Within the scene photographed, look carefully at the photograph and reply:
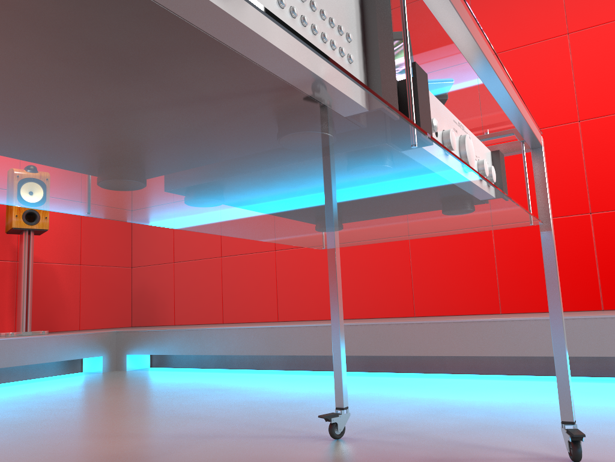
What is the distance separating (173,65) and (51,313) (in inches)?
159

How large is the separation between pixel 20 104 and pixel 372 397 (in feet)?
5.78

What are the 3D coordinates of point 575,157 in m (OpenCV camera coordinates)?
(1.43, -0.39, 2.84)

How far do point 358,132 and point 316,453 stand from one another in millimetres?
952

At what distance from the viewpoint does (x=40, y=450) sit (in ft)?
4.50

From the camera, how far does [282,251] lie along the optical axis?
12.3 feet

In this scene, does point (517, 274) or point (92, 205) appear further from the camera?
point (517, 274)

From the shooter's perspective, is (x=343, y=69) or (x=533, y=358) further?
(x=533, y=358)

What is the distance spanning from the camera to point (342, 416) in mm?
1341

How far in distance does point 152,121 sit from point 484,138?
896 mm

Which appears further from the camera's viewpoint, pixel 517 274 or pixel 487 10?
pixel 487 10

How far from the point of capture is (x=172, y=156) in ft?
1.68

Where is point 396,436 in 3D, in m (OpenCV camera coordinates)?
(0.22, 0.52, 1.34)

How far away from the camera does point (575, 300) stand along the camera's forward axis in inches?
109

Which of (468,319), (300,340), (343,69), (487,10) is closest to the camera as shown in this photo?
(343,69)

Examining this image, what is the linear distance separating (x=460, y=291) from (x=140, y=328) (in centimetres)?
228

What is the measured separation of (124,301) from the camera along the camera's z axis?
445 centimetres

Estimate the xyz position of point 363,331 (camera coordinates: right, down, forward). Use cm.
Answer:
(26, 47, 251)

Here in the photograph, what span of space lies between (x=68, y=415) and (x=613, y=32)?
3115 mm

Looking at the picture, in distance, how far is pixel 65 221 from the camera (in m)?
4.08

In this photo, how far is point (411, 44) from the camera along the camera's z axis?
2.45 ft

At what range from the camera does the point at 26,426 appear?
1690 mm

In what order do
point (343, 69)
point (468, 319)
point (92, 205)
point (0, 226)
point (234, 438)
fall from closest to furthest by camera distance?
point (343, 69) → point (92, 205) → point (234, 438) → point (468, 319) → point (0, 226)
